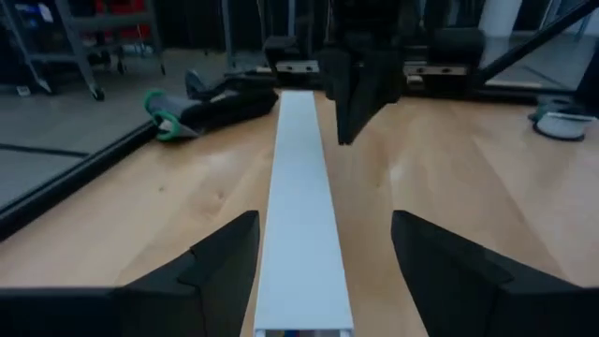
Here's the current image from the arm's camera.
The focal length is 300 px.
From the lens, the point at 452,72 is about 255 mm away.
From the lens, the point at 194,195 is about 331 mm away.
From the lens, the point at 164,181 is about 353 mm away.
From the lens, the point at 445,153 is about 420 mm away.
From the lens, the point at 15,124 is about 2348 mm away.
